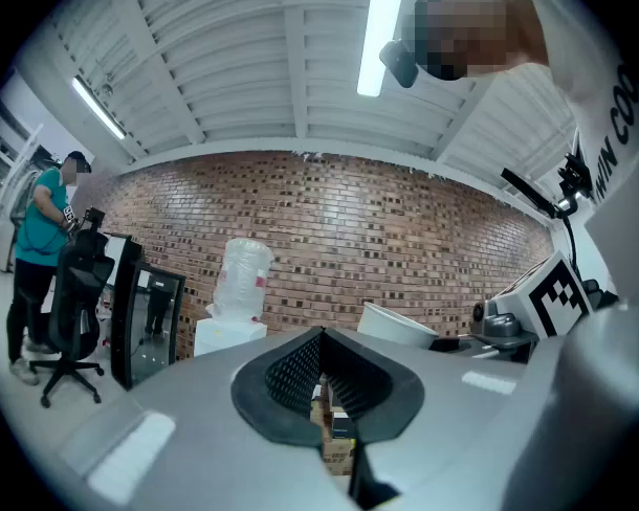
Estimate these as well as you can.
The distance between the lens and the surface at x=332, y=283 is 109.7 cm.
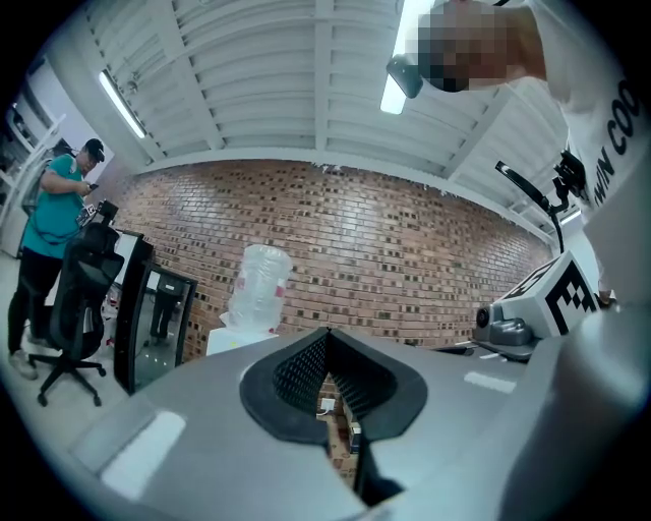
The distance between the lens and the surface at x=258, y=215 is 121.3 cm.
